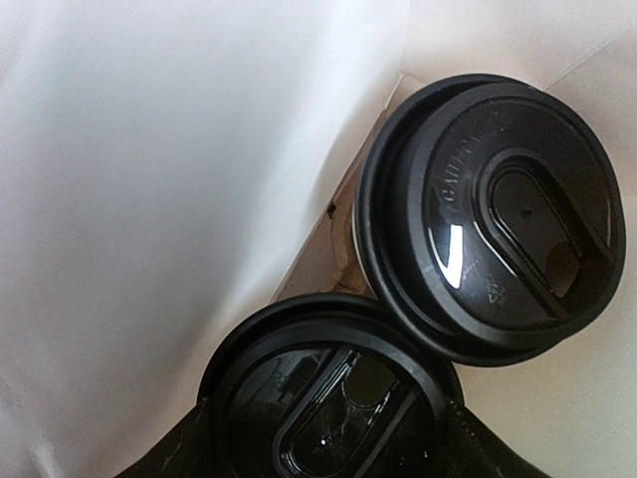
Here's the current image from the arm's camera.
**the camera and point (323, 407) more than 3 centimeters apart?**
Yes.

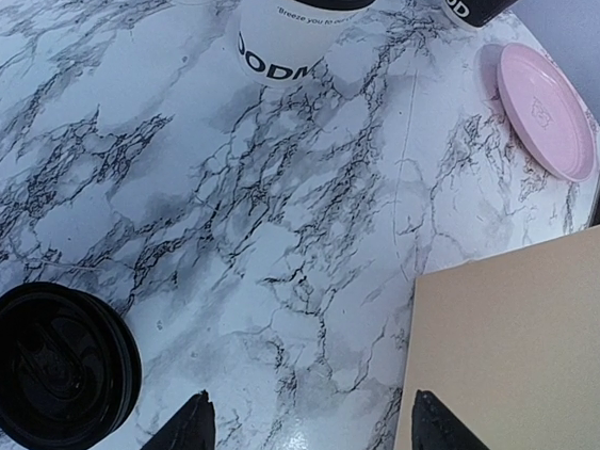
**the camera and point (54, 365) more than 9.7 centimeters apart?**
Yes.

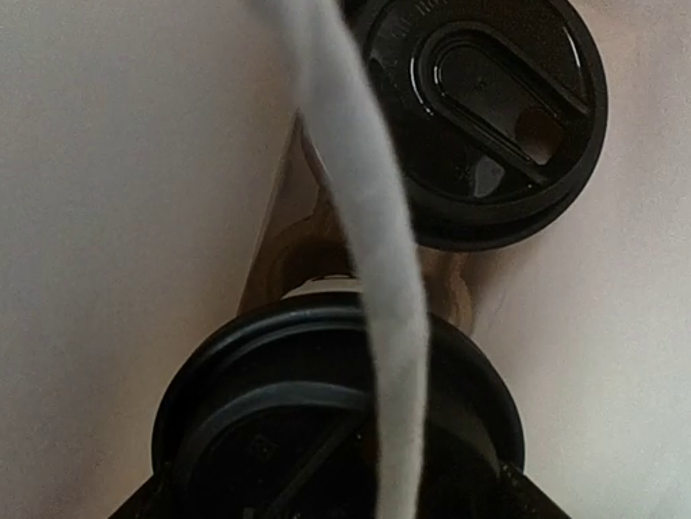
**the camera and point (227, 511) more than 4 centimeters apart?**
Yes.

